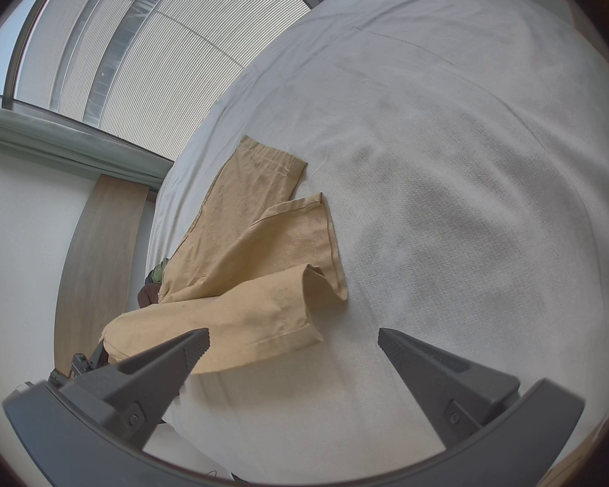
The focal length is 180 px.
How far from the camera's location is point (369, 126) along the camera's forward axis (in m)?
0.176

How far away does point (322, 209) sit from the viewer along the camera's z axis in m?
0.195

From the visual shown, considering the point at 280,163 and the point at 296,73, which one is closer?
the point at 280,163

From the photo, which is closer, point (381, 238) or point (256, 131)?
point (381, 238)

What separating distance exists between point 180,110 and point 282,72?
0.920 metres

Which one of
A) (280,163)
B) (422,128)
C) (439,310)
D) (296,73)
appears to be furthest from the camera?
(296,73)

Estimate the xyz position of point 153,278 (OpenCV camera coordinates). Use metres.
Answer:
(-0.489, 0.116, 0.469)

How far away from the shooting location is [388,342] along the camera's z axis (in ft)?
0.277

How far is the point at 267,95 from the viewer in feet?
1.190

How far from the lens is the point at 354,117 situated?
0.636 feet

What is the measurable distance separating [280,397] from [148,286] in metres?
0.565

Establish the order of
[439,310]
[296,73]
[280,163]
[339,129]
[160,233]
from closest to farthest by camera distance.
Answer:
[439,310] → [339,129] → [280,163] → [296,73] → [160,233]

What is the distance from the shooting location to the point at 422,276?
127 millimetres

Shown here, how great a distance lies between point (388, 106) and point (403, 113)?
0.025 metres

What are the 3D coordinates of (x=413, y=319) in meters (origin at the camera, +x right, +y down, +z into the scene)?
(0.086, 0.059, 0.125)

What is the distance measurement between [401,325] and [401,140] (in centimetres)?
16.6

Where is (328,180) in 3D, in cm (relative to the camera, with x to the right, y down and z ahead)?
(2.8, -7.1, 20.0)

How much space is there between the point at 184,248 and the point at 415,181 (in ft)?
1.601

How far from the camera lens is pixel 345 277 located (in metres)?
0.169

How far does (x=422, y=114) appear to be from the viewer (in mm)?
140

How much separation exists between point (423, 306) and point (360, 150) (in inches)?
6.32

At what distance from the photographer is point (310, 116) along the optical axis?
24.5cm

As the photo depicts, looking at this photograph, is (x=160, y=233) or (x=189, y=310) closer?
(x=189, y=310)
